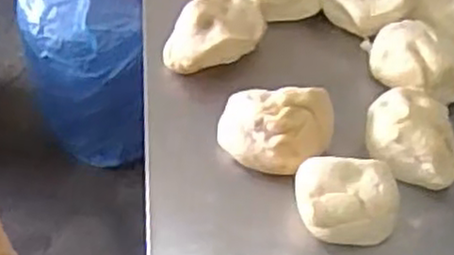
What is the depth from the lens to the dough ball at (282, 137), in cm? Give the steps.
Opposite edges: (216, 131), (333, 131)
Real size parallel to the image plane ~ 9.0 cm
Size in pixels = 333 - 216 = 117 px
Focal length ~ 740 px
Depth = focal length * real size / size in pixels = 740 * 9.0 / 117 = 56.9 cm
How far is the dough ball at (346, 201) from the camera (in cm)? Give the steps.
Opposite edges: (295, 201), (400, 201)
Real size parallel to the image plane ~ 7.6 cm
Size in pixels = 400 - 295 = 105 px
Depth = focal length * real size / size in pixels = 740 * 7.6 / 105 = 53.6 cm
